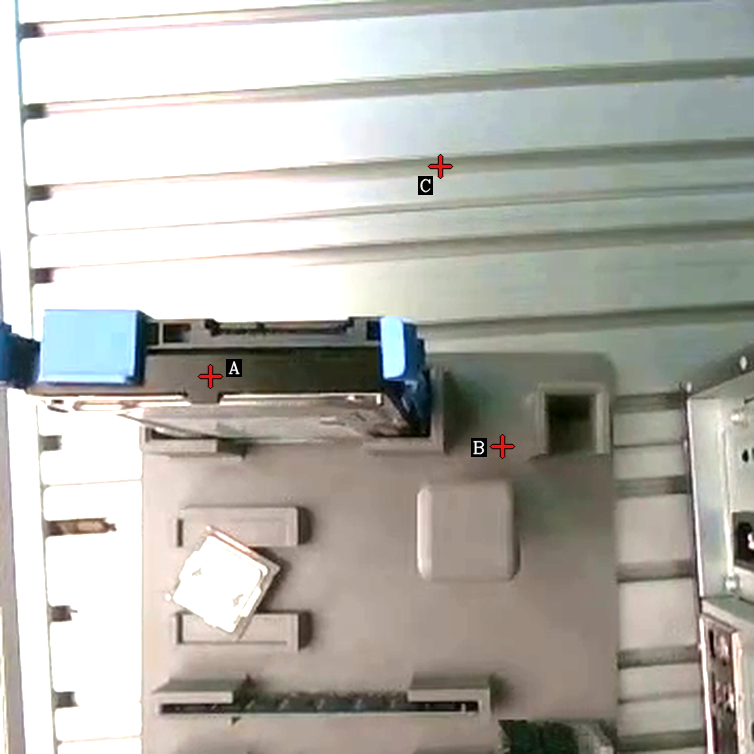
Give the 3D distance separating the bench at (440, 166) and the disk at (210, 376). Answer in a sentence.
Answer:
Measured point to point, the bench at (440, 166) and the disk at (210, 376) are 20.6 centimetres apart.
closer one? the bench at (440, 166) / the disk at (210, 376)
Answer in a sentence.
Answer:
Between the bench at (440, 166) and the disk at (210, 376), the one that comes first in depth is the disk.
